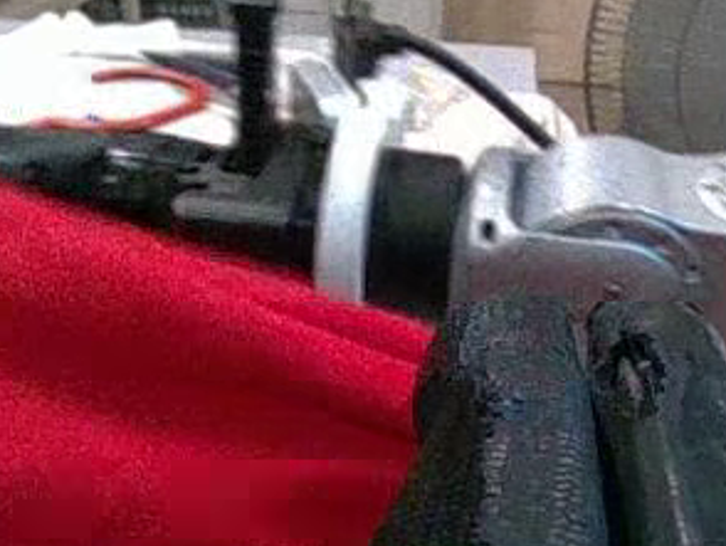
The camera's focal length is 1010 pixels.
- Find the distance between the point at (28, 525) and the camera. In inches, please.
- 7.2 inches
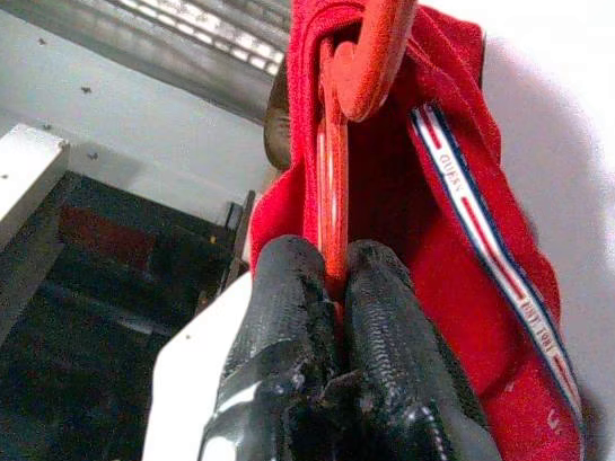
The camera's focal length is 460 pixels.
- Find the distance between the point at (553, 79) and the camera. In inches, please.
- 9.7 inches
